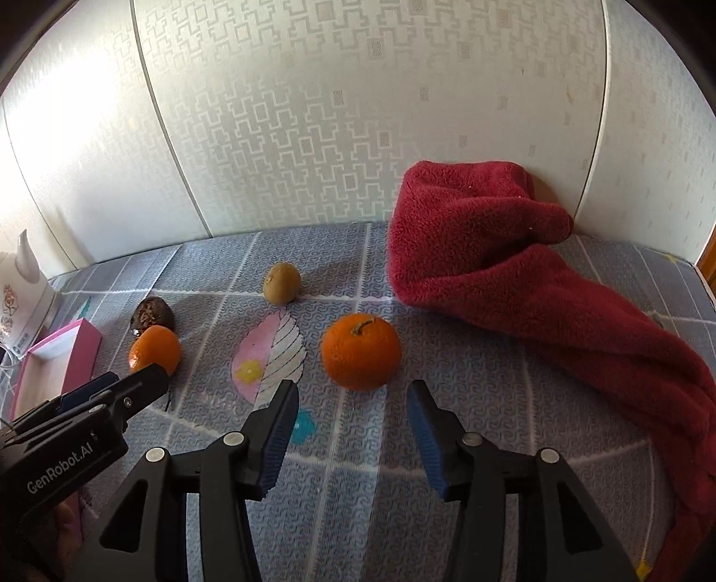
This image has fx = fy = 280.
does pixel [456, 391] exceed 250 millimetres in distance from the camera nope
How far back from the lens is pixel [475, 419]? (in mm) approximately 121 millimetres
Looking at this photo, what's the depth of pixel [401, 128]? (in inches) approximately 6.7 inches
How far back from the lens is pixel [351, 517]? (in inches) approximately 4.0 inches
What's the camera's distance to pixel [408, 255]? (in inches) approximately 5.5 inches
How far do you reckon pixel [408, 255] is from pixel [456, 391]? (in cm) approximately 7.6 centimetres
